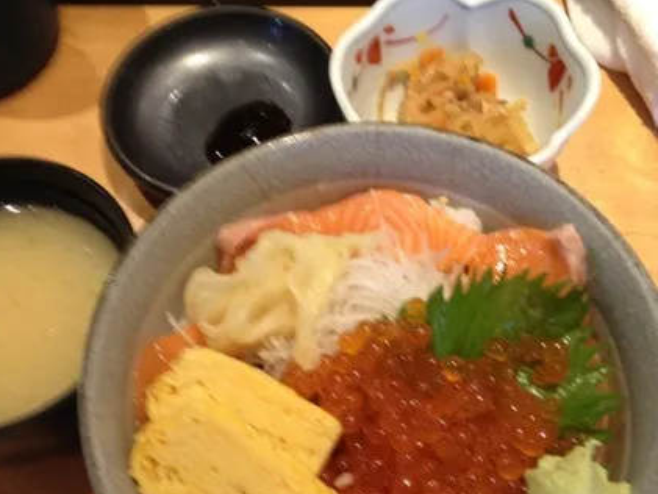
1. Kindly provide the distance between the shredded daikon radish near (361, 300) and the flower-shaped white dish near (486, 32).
17.2 cm
